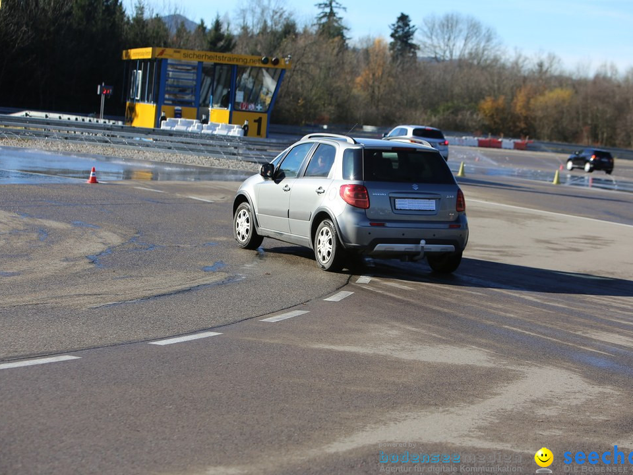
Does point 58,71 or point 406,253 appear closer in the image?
point 406,253

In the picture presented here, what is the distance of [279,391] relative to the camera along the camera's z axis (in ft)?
18.3

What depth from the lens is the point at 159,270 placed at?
32.6 feet

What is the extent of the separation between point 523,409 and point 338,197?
529 centimetres

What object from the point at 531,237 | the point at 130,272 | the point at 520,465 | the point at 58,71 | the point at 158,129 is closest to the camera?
the point at 520,465

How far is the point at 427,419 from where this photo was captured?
516cm

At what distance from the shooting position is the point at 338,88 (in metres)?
78.5

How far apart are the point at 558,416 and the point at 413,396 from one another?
0.95m

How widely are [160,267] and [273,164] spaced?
9.11 feet

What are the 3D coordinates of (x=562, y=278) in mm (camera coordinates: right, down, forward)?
(3349, 562, 11347)

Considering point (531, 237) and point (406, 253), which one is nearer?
point (406, 253)

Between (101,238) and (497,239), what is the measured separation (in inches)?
282

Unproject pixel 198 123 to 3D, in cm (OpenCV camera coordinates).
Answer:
(-520, -503, 3688)

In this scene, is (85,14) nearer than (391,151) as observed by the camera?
No

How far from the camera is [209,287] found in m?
9.20

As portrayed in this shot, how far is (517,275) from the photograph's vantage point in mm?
11351

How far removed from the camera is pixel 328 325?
7.68 metres

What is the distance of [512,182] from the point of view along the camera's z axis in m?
33.1

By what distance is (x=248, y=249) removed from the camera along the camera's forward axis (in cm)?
1215

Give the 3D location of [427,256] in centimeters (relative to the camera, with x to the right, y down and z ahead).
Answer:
(143, 24, 1075)

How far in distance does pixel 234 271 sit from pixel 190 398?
5.03 m

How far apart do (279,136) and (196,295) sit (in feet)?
125

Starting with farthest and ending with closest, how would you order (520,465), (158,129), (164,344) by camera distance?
1. (158,129)
2. (164,344)
3. (520,465)
